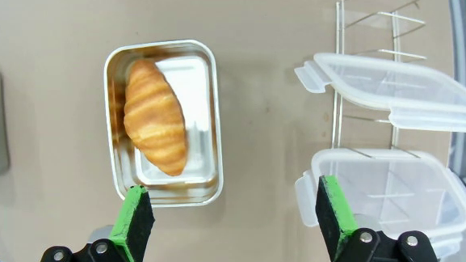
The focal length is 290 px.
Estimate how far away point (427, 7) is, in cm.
35.2
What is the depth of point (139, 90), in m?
0.33
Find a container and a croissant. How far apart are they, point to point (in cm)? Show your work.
Container: pixel (186, 61), depth ≈ 36.3 cm
Croissant: pixel (153, 116), depth ≈ 32.4 cm
Offset in the image plane ≈ 7.5 cm
Depth offset = 36.3 - 32.4 = 3.9 cm
Distance = sqrt(offset in the image plane^2 + depth offset^2) = sqrt(7.5^2 + 3.9^2) = 8.5 cm
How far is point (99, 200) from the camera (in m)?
0.38
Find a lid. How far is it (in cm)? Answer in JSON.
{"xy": [372, 90], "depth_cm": 22.8}
